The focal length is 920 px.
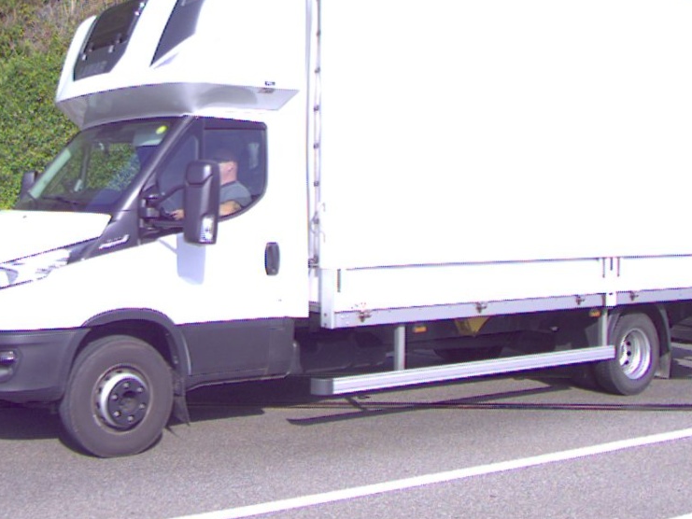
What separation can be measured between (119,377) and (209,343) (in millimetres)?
625

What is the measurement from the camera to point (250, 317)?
6.22m

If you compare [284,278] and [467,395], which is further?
[467,395]

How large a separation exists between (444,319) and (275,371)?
4.62 ft

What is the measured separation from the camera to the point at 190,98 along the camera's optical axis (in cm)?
669

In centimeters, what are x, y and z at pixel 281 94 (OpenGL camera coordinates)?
(-45, 108, -627)

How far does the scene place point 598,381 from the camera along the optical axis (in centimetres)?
935

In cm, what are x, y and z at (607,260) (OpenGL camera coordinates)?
(213, 0, -838)

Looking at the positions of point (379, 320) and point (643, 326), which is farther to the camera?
point (643, 326)

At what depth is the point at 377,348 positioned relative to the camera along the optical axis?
726cm

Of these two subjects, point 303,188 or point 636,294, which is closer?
point 303,188

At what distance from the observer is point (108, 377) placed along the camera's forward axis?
5.89 meters

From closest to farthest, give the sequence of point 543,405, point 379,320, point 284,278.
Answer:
point 284,278, point 379,320, point 543,405

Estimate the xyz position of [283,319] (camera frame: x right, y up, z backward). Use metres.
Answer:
(-0.44, -0.40, -6.40)

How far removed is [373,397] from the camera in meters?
8.16

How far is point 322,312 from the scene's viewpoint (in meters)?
6.64

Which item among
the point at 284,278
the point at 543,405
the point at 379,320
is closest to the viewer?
the point at 284,278

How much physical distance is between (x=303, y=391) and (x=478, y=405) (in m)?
1.45

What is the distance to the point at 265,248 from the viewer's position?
630cm

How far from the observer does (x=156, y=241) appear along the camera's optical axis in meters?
5.94

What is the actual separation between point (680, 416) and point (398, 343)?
2.28 m

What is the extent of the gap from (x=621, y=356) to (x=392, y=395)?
240 centimetres

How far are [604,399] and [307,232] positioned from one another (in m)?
3.88
